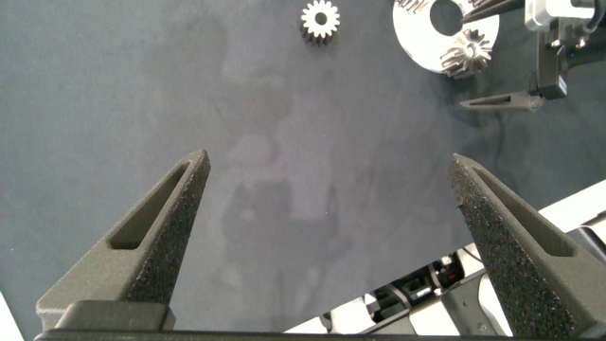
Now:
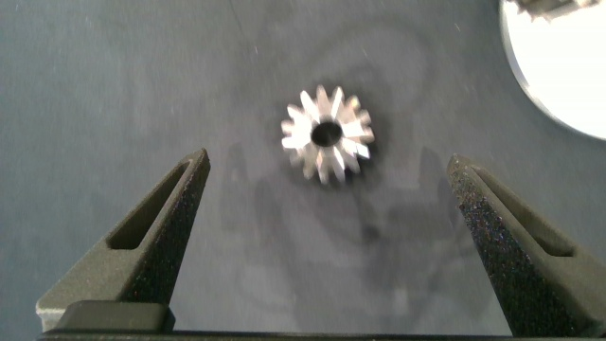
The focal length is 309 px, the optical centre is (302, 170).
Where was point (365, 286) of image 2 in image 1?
[320, 109]
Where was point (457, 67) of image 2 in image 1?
[375, 19]
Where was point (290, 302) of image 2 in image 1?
[280, 110]
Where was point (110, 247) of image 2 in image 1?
on the gripper
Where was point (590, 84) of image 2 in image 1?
[422, 38]
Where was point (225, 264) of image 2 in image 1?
[252, 81]
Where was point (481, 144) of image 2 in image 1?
[381, 53]
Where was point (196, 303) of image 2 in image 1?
[229, 100]
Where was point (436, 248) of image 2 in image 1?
[356, 97]
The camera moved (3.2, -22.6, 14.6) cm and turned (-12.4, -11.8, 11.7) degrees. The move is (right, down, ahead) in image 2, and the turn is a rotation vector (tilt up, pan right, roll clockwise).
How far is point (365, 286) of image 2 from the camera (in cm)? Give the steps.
Same point in image 1: (320, 109)
Lens distortion: small
Corrected for the turn = (320, 109) rotated by (12.4, 11.8, -11.7) degrees = (367, 23)
Parallax in y = 23 - 286 = -263 px
Pixels from centre = 23 - 170 = -147 px
Depth = (focal length × move down - pixels from centre × move ahead) / parallax = (309 × (-22.6) - (-147) × 14.6) / (-263) = (-6983.4 - (-2146.2)) / (-263) = -4837.2 / (-263) = 18.4 cm
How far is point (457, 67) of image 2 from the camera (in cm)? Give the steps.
Same point in image 1: (375, 19)
Lens distortion: small
Corrected for the turn = (375, 19) rotated by (12.4, 11.8, -11.7) degrees = (416, -113)
Parallax in y = -113 - 67 = -180 px
Pixels from centre = -113 - 170 = -283 px
Depth = (focal length × move down - pixels from centre × move ahead) / parallax = (309 × (-22.6) - (-283) × 14.6) / (-180) = (-6983.4 - (-4131.8)) / (-180) = -2851.6 / (-180) = 15.8 cm
